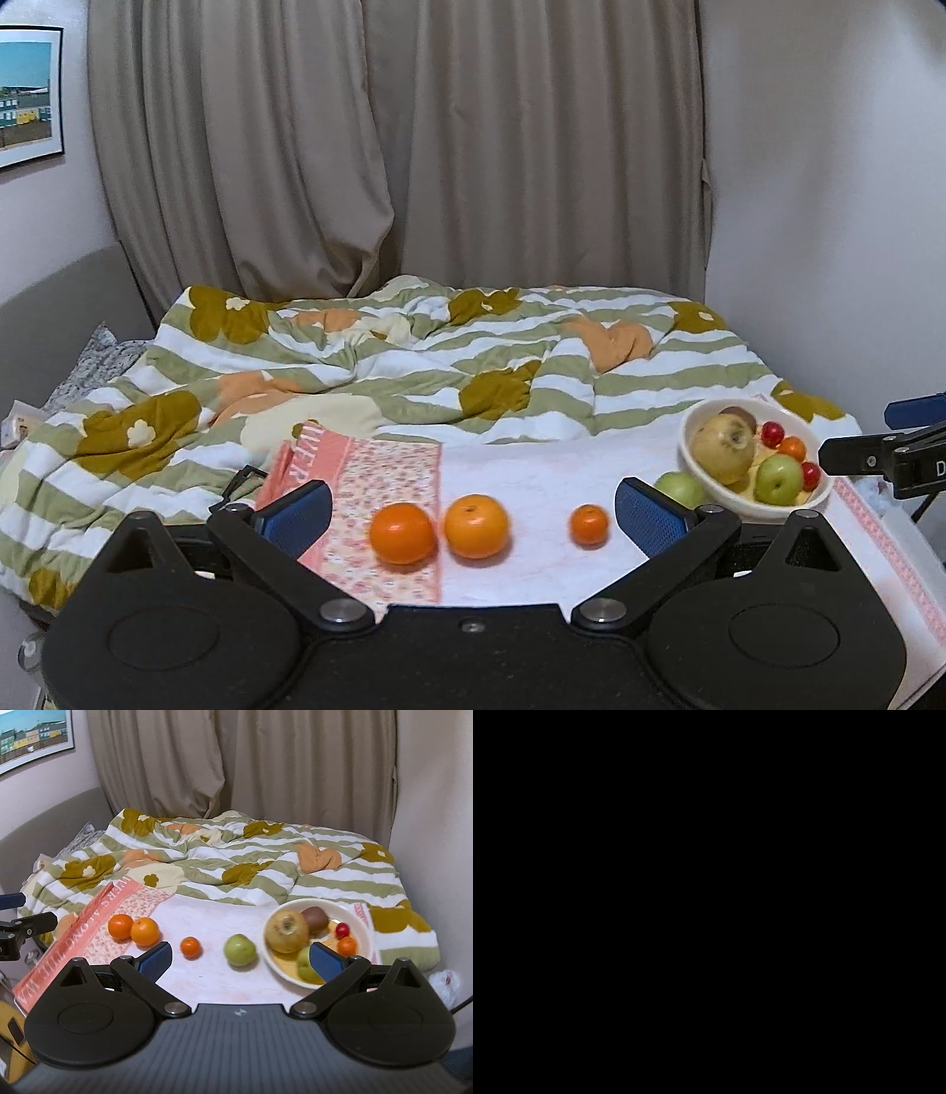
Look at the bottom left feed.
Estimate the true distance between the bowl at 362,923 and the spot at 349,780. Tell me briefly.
120.6 centimetres

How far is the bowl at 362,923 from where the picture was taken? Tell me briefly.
I'd say 36.5 centimetres.

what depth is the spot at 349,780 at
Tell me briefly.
The camera is 115.7 centimetres from the spot at 349,780.

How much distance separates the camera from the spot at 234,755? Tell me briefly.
Around 122.5 centimetres.

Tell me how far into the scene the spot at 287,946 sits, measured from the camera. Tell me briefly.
Its depth is about 33.0 centimetres.

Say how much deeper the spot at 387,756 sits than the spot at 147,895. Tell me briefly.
By about 36.5 centimetres.

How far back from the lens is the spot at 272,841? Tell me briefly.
The spot at 272,841 sits about 112.0 centimetres away.

